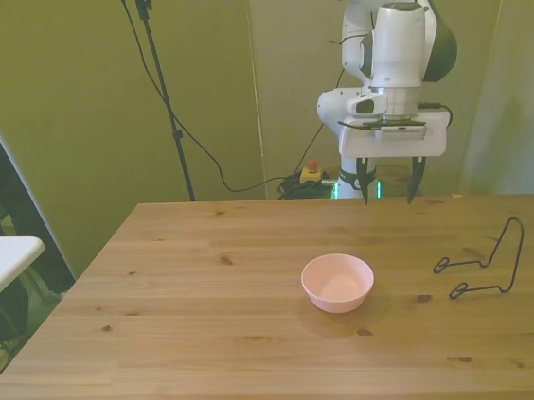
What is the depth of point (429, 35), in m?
0.682
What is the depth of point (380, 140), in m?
0.686
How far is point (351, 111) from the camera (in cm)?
65.3
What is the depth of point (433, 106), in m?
0.674
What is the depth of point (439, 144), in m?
0.687
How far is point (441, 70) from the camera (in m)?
0.697
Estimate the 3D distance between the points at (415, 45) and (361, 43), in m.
0.122
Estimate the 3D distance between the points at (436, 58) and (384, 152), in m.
0.194
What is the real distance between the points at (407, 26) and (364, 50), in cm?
9.7
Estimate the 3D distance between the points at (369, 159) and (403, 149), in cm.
6.4
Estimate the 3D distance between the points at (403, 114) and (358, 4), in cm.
35.3
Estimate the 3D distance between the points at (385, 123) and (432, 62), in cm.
15.0
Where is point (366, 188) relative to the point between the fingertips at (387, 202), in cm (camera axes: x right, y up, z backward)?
-4.6, 2.6, 2.3
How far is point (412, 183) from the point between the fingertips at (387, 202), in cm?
6.1
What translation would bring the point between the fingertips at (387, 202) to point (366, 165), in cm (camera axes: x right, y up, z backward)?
-4.9, 6.9, 4.2
